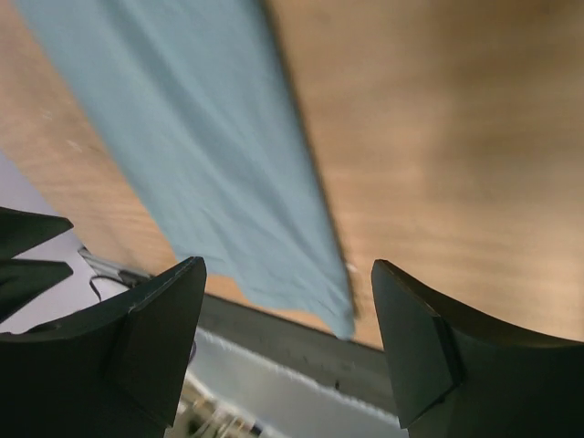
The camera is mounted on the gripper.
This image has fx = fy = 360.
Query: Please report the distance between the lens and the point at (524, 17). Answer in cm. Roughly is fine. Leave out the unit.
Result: 11
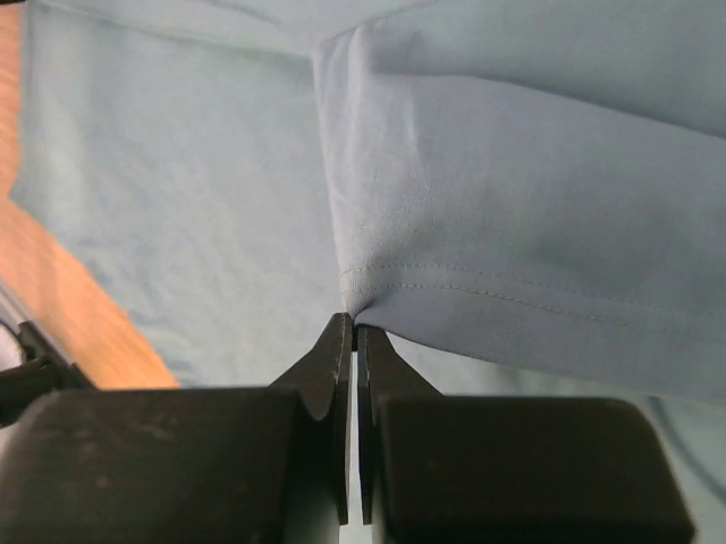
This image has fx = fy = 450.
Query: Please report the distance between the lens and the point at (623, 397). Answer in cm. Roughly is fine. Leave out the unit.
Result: 17
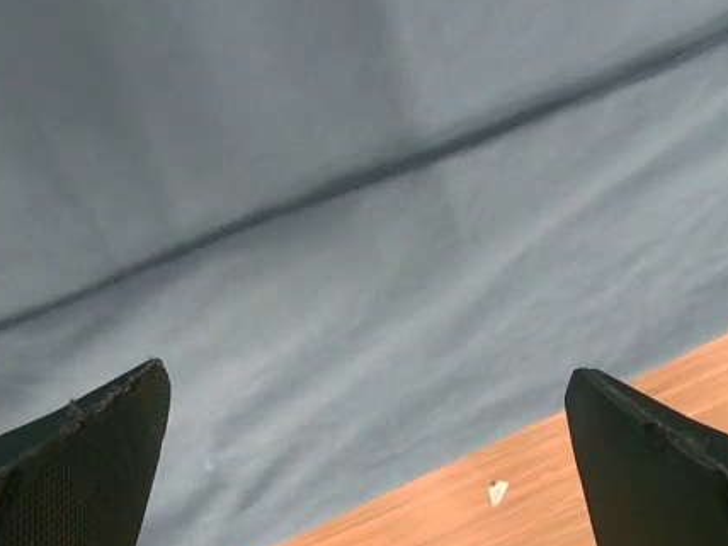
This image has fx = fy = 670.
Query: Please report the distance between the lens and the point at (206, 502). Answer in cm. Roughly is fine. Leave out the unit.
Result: 24
